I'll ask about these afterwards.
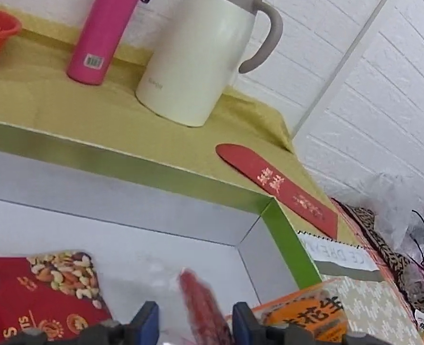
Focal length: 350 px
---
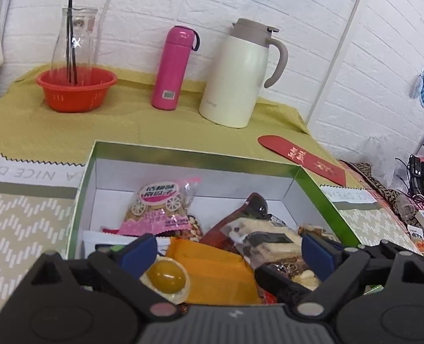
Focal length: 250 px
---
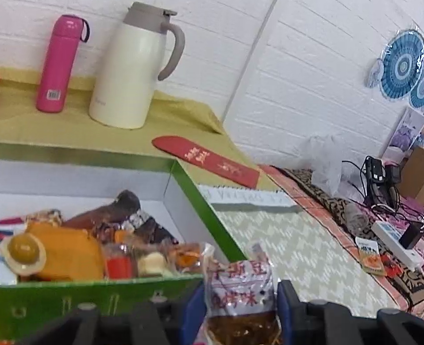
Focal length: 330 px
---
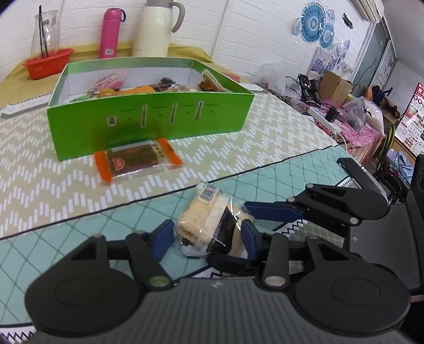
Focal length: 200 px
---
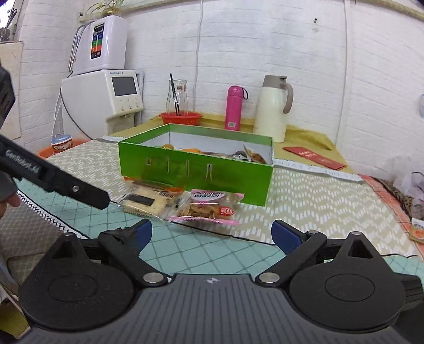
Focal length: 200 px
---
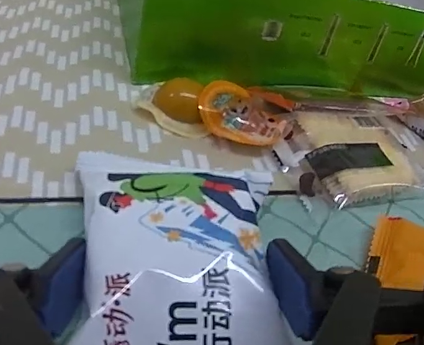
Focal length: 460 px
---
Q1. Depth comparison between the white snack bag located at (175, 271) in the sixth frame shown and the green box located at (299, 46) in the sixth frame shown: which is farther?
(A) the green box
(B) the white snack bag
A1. (A)

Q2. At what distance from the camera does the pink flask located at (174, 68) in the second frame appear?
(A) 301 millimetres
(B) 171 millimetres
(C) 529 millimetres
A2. (C)

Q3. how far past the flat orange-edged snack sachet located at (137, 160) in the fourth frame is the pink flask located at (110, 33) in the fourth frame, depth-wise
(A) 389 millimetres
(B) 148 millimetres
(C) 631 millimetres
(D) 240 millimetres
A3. (D)

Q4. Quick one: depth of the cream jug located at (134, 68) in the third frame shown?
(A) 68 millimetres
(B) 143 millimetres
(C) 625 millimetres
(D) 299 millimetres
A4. (C)

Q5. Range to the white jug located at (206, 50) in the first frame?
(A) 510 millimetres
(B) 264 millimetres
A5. (A)

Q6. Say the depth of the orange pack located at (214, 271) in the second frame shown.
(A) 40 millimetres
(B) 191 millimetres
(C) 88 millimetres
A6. (B)

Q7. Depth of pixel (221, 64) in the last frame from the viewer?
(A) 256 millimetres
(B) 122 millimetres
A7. (A)

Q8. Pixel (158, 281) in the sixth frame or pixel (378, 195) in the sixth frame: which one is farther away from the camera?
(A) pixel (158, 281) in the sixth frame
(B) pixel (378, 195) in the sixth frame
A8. (B)

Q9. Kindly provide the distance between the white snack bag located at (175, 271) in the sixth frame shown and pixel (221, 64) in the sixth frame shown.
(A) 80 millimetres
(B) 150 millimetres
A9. (B)

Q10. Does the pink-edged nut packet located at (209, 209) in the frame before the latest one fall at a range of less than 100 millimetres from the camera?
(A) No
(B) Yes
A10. (A)

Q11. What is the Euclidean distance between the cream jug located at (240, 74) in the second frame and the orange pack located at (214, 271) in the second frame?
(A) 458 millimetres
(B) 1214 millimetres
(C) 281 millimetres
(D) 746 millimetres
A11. (A)

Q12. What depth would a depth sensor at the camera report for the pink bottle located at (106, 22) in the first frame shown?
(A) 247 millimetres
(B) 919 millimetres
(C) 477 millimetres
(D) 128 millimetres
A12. (C)

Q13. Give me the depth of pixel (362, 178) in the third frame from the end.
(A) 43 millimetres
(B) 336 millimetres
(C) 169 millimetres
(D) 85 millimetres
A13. (B)

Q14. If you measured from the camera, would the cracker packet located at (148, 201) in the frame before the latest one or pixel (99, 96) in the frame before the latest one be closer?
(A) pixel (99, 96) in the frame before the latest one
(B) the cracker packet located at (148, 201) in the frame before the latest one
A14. (B)

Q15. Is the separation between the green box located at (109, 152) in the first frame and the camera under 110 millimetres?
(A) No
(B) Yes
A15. (A)

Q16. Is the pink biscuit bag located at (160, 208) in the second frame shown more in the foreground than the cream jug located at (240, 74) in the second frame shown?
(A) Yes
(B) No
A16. (A)

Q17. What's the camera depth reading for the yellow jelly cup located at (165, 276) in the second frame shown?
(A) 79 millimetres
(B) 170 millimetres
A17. (B)

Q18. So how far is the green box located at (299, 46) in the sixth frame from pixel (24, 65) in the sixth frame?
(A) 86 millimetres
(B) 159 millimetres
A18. (B)

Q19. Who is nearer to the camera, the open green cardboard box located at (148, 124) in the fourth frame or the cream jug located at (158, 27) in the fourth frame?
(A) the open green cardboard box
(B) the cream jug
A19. (A)

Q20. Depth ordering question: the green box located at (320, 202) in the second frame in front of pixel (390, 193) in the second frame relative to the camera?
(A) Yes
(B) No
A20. (A)

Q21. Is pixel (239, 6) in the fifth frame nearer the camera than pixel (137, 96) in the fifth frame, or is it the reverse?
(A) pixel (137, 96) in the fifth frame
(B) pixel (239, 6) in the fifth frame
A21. (B)

